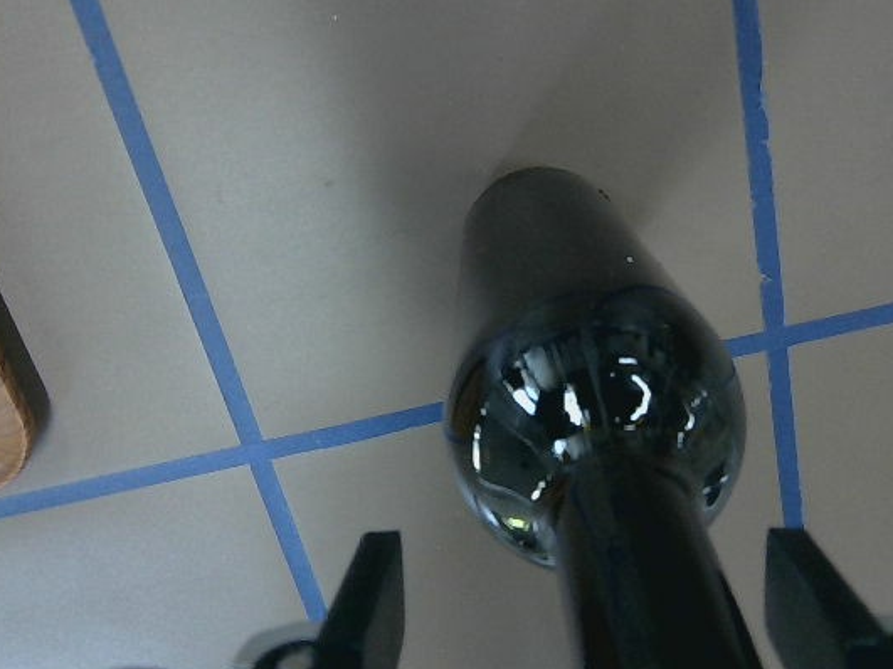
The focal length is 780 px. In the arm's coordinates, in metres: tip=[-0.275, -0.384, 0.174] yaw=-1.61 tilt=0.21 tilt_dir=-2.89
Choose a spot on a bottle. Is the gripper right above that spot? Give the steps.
Bottle: pixel (592, 419)
Where the gripper would land: (525, 287)
Error right in the picture ~ 0.004 m
Error up in the picture ~ 0.026 m (measured in the arm's xy plane; from this camera angle, the point appears below the landing spot)
Picture right, in the arm's axes = (cos(yaw), sin(yaw)) = (cos(-1.61), sin(-1.61)) = (-0.039, -0.999)
Picture up, in the arm's axes = (-sin(yaw), cos(yaw)) = (0.999, -0.039)
Move = error right * picture right + error up * picture up = 0.004 * (-0.039, -0.999) + 0.026 * (0.999, -0.039) = (0.026, -0.005) m
New position = tip + move = (-0.275, -0.384) + (0.026, -0.005) = (-0.249, -0.389) m
Distance to move = sqrt(0.026**2 + (-0.005)**2) = 0.026 m
Lined up (within 0.02 m)? 0.026 >= 0.02, so no
